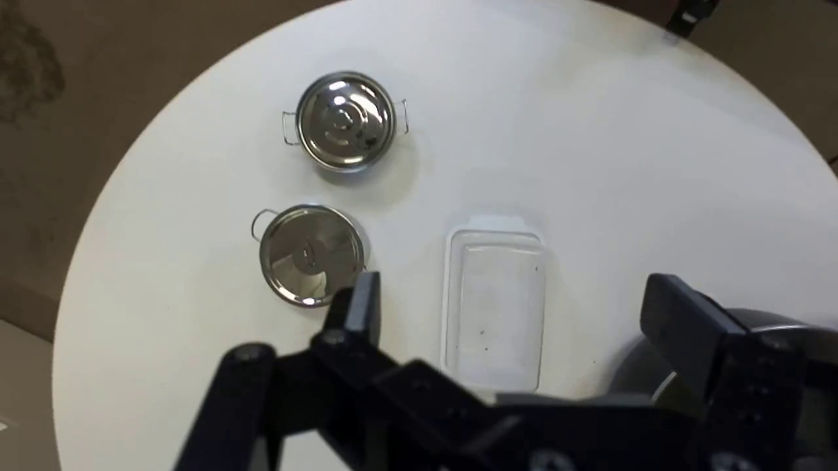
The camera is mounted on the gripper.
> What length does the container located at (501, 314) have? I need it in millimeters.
173
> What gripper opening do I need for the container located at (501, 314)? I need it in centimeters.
10.9
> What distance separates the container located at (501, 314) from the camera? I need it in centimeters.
51.8
